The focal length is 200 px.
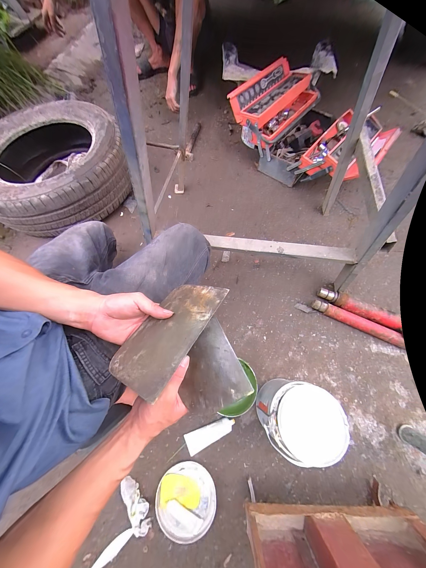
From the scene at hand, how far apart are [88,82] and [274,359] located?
1926 millimetres

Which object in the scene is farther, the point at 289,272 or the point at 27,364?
the point at 289,272

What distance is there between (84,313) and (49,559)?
27.1 centimetres

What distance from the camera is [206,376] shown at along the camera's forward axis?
0.994ft

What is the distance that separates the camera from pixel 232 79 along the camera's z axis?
3.552ft

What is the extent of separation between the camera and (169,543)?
1.618 ft

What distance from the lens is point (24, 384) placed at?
0.247 m

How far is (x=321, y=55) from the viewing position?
3.602 feet

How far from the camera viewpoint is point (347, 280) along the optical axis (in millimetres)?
661

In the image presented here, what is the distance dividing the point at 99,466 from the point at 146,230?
1.651ft

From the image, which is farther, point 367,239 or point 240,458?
point 240,458

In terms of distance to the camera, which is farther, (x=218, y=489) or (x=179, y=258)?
(x=218, y=489)

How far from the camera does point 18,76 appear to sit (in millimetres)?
1052

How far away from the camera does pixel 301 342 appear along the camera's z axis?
0.686 meters

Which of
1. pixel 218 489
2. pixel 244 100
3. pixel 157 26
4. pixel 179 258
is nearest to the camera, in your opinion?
pixel 179 258

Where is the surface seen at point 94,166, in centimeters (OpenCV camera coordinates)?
(-42.6, -42.4, 71.7)

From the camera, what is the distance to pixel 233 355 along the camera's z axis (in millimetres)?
303

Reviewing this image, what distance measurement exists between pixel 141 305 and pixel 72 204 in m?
0.670

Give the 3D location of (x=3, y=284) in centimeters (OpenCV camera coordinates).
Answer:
(-29.9, 0.1, 28.4)

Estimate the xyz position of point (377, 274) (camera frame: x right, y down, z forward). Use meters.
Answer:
(0.646, -0.036, 0.782)

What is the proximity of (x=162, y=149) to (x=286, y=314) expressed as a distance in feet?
3.459

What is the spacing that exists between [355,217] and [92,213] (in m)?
1.134

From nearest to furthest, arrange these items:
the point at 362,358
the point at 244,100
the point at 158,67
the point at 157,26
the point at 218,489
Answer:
the point at 218,489
the point at 362,358
the point at 244,100
the point at 157,26
the point at 158,67
